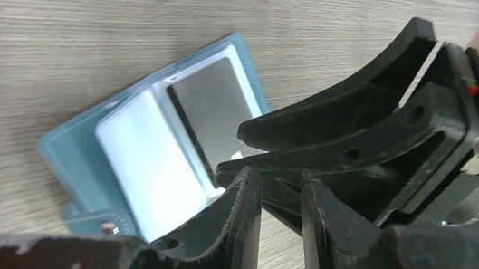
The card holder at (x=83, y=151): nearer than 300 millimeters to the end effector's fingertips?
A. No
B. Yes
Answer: B.
